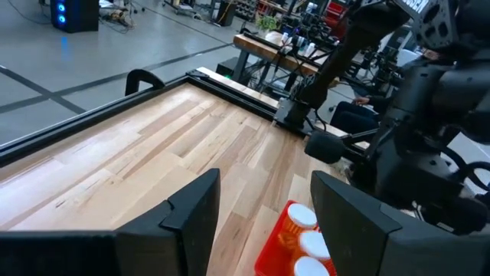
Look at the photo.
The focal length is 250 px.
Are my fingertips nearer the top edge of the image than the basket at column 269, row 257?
Yes.
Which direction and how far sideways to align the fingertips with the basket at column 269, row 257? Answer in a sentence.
My estimate is 20mm right.
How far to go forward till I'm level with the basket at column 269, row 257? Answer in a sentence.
That'd be 156mm.
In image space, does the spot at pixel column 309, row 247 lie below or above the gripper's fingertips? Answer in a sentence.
In the camera image, the spot at pixel column 309, row 247 is below the gripper's fingertips.
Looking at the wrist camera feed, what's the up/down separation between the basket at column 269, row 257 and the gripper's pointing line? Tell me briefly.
Estimate: 200mm down.
